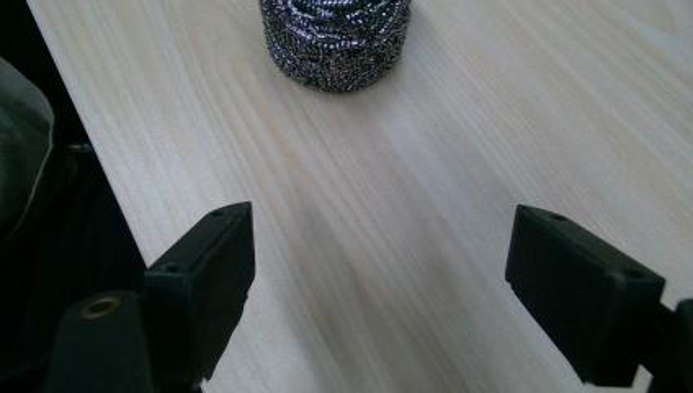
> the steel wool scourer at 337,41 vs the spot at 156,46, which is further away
The spot at 156,46 is further.
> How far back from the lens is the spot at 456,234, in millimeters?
About 135 millimeters from the camera.
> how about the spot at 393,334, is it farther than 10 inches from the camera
No.
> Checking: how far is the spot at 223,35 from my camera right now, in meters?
The spot at 223,35 sits about 0.161 meters away.
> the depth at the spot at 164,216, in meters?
0.141 meters.
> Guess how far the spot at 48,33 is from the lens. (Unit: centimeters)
Maybe 16.4 centimeters.
